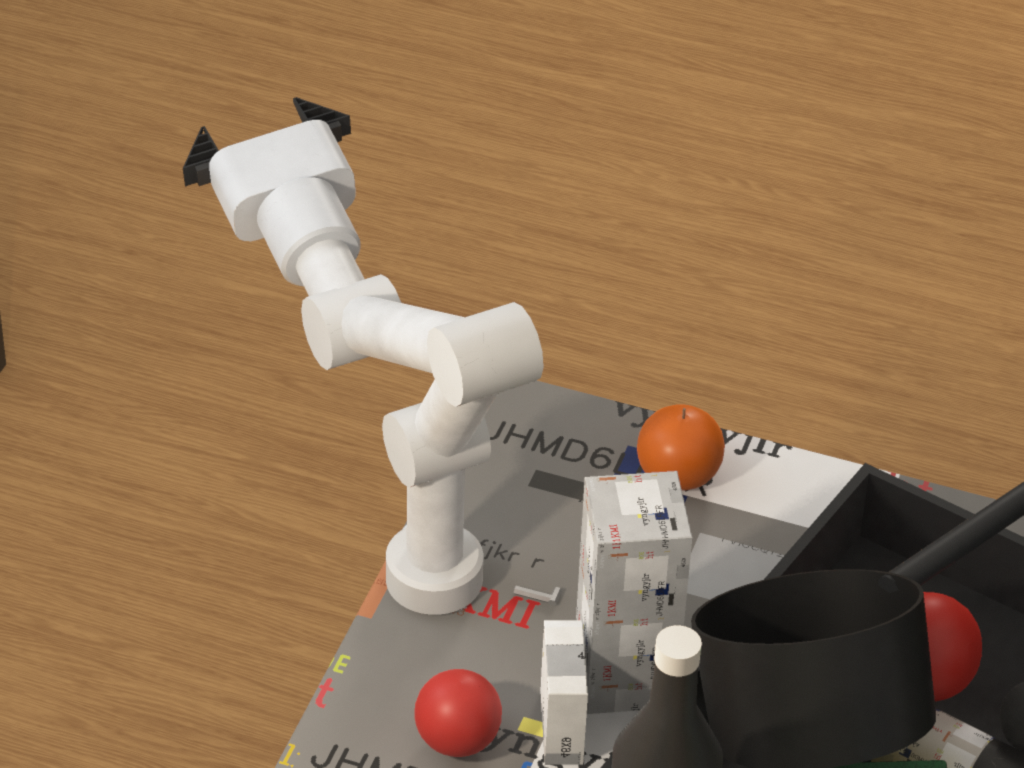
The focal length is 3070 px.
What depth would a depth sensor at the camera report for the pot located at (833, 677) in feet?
7.1 ft.
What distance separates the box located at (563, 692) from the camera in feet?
7.5 ft.
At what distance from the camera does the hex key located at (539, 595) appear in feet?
8.1 ft.
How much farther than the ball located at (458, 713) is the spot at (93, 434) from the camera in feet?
4.4 ft.
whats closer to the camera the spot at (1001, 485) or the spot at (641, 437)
The spot at (641, 437).
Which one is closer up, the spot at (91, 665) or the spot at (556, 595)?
The spot at (556, 595).
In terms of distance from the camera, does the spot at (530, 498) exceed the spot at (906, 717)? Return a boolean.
True
